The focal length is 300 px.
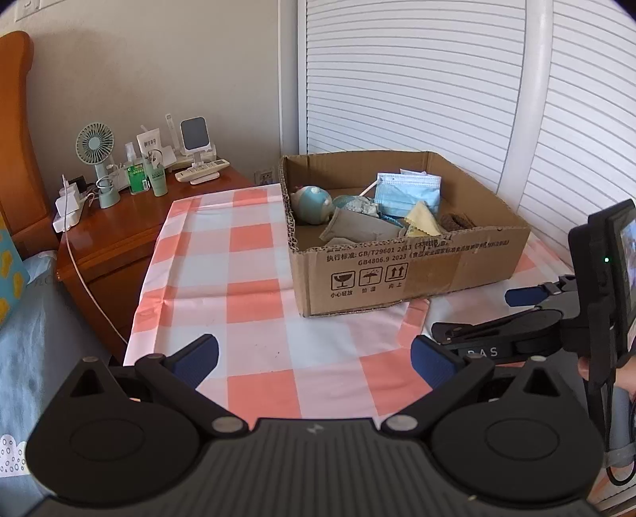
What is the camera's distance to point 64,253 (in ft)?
1.474

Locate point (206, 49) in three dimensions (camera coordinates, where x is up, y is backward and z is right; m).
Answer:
(0.665, -0.679, -0.331)

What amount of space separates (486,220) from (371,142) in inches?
20.21

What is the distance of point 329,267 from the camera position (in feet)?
0.776

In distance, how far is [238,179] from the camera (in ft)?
2.161

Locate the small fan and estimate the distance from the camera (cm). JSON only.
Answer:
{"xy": [95, 145], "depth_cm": 51.2}

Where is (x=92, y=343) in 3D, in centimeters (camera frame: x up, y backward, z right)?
(-16.7, -50.5, -49.1)

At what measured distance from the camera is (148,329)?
25.6cm

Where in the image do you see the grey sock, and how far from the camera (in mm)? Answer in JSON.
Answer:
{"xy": [357, 228], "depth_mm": 321}

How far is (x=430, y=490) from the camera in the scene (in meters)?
0.039

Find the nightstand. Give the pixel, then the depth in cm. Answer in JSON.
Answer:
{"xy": [131, 222], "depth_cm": 52.7}

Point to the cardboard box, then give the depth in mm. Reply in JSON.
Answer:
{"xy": [401, 274], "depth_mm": 256}

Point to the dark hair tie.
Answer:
(455, 220)

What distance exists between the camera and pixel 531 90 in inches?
12.83

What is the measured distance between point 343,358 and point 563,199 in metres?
0.459

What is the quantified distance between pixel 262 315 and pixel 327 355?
0.075 metres

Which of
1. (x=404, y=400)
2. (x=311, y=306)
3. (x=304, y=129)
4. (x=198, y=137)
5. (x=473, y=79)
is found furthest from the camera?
(x=304, y=129)

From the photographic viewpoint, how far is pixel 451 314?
274 mm

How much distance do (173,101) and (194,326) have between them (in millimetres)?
790

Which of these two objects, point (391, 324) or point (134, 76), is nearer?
point (391, 324)

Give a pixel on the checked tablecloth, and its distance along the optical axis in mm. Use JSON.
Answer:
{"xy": [254, 278], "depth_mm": 318}

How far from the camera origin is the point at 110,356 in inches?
22.43

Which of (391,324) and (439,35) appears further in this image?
(439,35)
